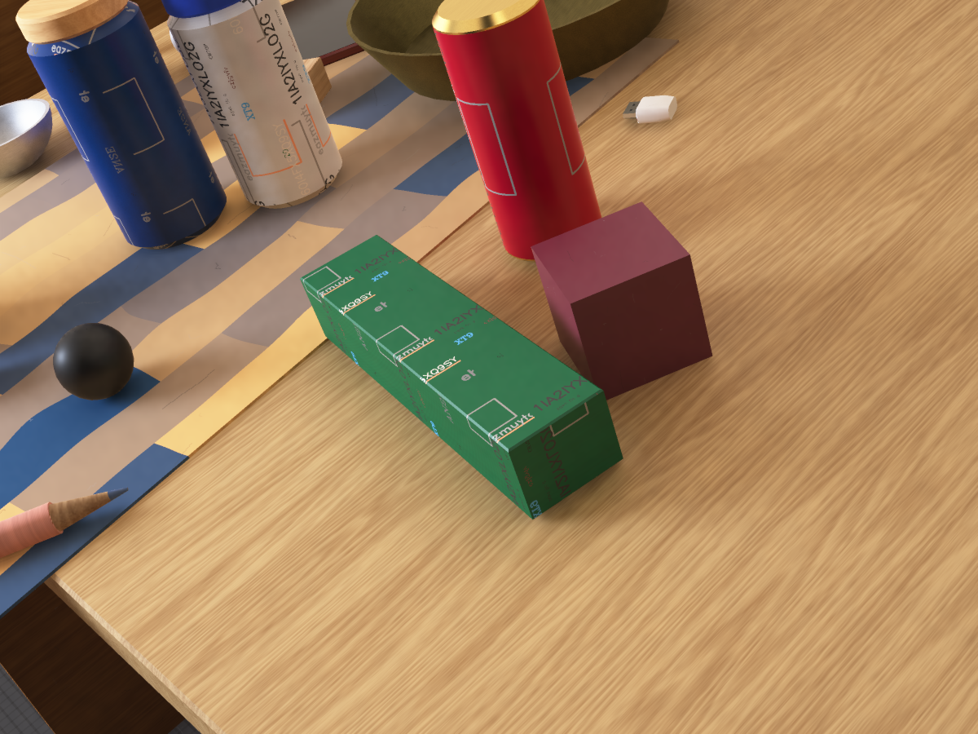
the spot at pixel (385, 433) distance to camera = 57.6 cm
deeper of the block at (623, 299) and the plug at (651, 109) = The plug
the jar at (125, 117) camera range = 72.6 cm
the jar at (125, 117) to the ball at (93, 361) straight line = 16.5 cm
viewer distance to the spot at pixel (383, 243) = 63.3 cm
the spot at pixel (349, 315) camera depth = 58.8 cm
